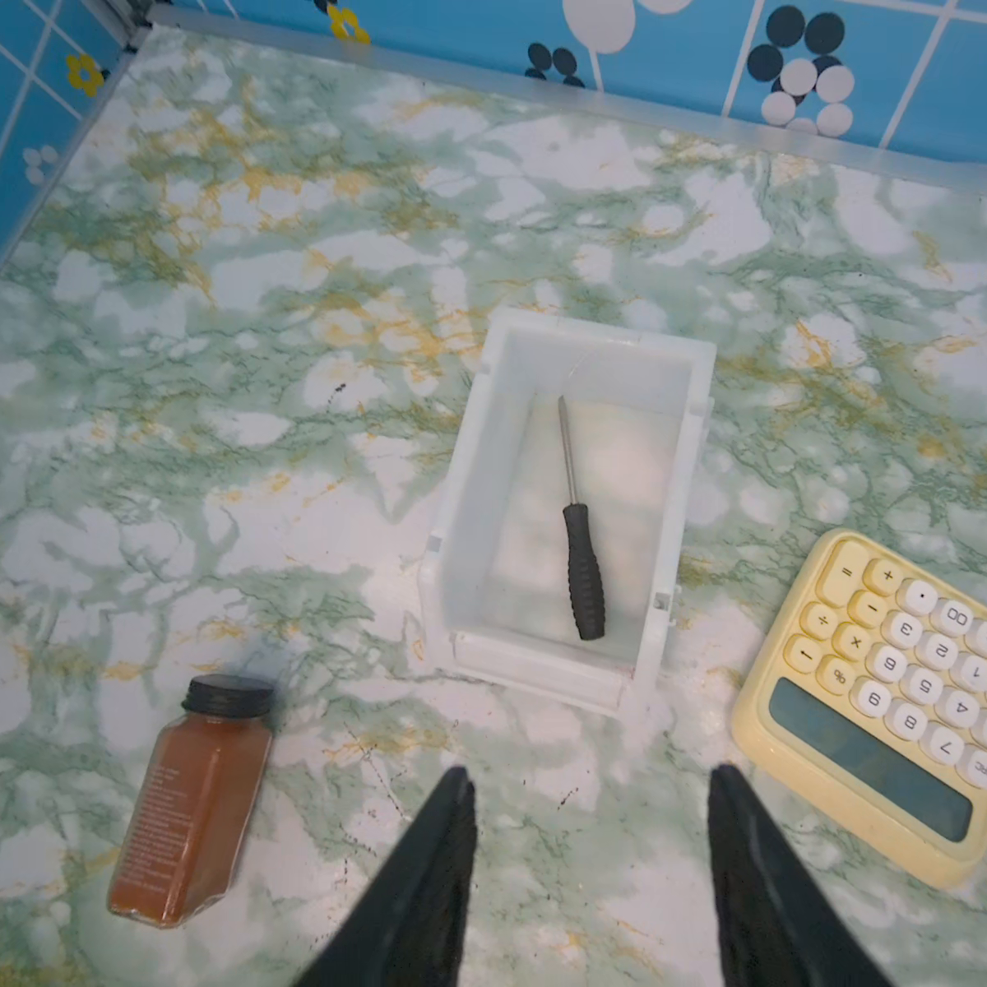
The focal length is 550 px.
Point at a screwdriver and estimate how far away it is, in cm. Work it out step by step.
Position in the image: (584, 581)
Endpoints: (559, 401), (593, 640)
Size in the image = √((593 - 559)² + (640 - 401)²) = 241 px
Real size ≈ 14.3 cm
Distance from the camera = focal length · real size / size in the image = 550 · 14.3 / 241 = 32.6 cm
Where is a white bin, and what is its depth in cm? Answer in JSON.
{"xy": [465, 512], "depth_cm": 28.6}
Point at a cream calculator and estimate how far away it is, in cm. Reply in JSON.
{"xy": [891, 710], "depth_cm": 28.1}
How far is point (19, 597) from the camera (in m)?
0.373
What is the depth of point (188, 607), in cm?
35.8
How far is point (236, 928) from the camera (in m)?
0.307
